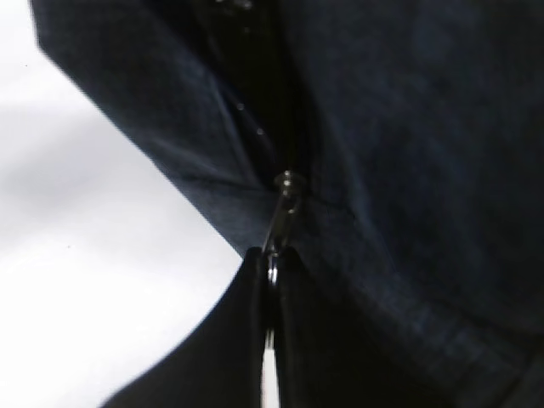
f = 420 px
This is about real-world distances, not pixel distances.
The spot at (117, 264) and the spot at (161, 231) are 2.4 centimeters apart.
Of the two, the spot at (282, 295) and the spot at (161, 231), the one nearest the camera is the spot at (282, 295).
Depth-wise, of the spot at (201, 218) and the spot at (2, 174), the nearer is the spot at (201, 218).
